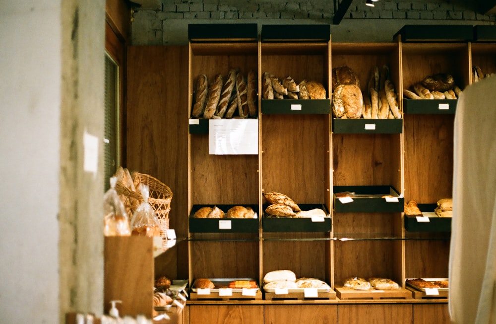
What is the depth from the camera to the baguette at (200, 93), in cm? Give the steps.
Edge pixels: (204, 74), (196, 118)
Real span across the view ≈ 35.0 cm
Apparent span = √((204 - 196)² + (118 - 74)²) = 45 px
Focal length ≈ 420 px
Depth = focal length · real span / apparent span = 420 · 35.0 / 45 = 326.7 cm
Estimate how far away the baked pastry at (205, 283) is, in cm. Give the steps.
Edge pixels: (193, 285), (214, 285)
Real span across the view ≈ 15.9 cm
Apparent span = 214 - 193 = 21 px
Depth = focal length · real span / apparent span = 420 · 15.9 / 21 = 318.0 cm
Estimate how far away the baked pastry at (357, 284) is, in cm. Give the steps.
Edge pixels: (343, 282), (372, 286)
Real span across the view ≈ 21.2 cm
Apparent span = √((372 - 343)² + (286 - 282)²) = 29 px
Depth = focal length · real span / apparent span = 420 · 21.2 / 29 = 307.0 cm
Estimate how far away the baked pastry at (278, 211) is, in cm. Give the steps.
Edge pixels: (265, 211), (295, 212)
Real span across the view ≈ 22.1 cm
Apparent span = √((295 - 265)² + (212 - 211)²) = 30 px
Depth = focal length · real span / apparent span = 420 · 22.1 / 30 = 309.4 cm
